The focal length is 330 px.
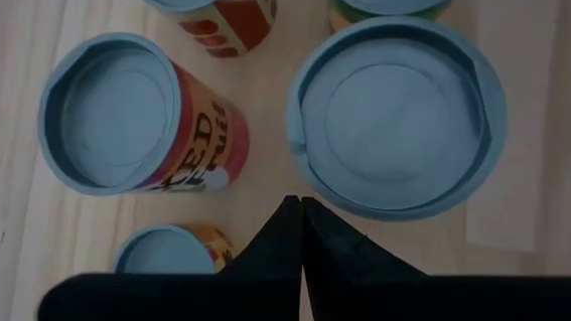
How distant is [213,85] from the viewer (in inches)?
8.24

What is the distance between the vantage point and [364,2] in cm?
13.5

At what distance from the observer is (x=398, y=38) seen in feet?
0.34

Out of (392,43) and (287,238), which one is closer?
(287,238)

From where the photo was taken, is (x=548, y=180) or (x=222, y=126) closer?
(x=222, y=126)

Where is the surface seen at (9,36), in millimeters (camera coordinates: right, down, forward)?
(-262, -117, 297)

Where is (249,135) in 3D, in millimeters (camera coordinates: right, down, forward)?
(-23, -15, 199)

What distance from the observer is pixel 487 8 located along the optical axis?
0.22m

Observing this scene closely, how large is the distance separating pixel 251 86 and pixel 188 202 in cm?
8.3

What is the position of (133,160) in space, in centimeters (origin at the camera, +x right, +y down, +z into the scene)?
(-5.8, 0.0, 12.1)

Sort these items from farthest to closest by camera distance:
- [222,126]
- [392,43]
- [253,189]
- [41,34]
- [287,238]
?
[41,34], [253,189], [222,126], [392,43], [287,238]

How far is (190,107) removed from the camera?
12.6cm

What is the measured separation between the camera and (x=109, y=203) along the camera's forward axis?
0.26 m

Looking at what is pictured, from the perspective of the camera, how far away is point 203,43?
0.623 ft

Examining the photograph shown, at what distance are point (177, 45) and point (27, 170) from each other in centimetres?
17.2

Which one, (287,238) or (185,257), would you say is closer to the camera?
(287,238)

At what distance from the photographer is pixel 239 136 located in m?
0.18

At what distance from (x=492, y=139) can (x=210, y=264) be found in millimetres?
130

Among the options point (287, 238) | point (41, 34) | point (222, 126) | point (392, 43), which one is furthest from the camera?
point (41, 34)

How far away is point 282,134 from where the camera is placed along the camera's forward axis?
0.649 ft

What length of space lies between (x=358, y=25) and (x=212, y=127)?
0.08m

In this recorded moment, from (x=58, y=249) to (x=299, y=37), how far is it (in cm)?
25.3

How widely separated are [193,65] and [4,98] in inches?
8.39
